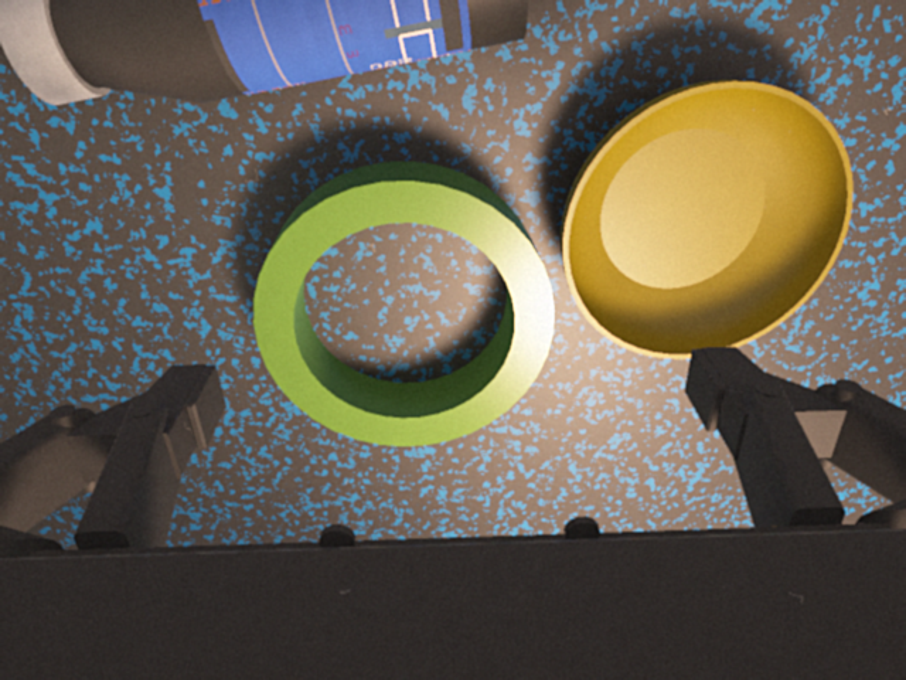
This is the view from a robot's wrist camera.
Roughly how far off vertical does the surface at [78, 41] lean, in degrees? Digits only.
71
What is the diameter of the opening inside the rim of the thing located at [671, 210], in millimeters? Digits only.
91
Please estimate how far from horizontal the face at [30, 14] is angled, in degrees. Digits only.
29
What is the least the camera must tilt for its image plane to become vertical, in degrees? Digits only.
60
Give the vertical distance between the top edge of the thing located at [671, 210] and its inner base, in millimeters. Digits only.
22
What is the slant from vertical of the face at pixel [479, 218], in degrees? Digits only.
90
